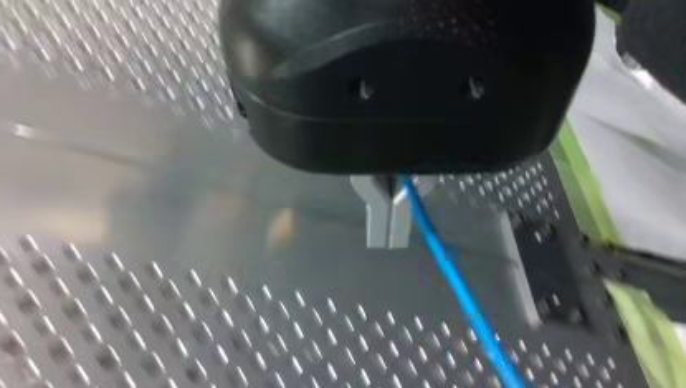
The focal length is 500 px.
Q1. From this vantage point, how far off is the spot at pixel (x=240, y=283) in centimeters? Answer in a sentence.
A1. Relative to the camera, the spot at pixel (x=240, y=283) sits at a depth of 29 centimeters.

Q2. what depth is the spot at pixel (x=14, y=246) at
[centimeters] Answer in a sentence.
A2. The depth of the spot at pixel (x=14, y=246) is 25 centimeters.

Q3. i need the depth for the spot at pixel (x=412, y=243)
[centimeters] Answer in a sentence.
A3. The spot at pixel (x=412, y=243) has a depth from the camera of 36 centimeters.

Q4. Which is the more distant of the spot at pixel (x=304, y=246) and the spot at pixel (x=610, y=215)? Answer in a sentence.
A4. Comparing the spot at pixel (x=610, y=215) and the spot at pixel (x=304, y=246), the more distant object is the spot at pixel (x=610, y=215).

Q5. How far do you reckon the spot at pixel (x=240, y=283) is from the spot at pixel (x=610, y=215) in centimeters? Answer in a sentence.
A5. Going straight from the spot at pixel (x=240, y=283) to the spot at pixel (x=610, y=215) covers 38 centimeters.

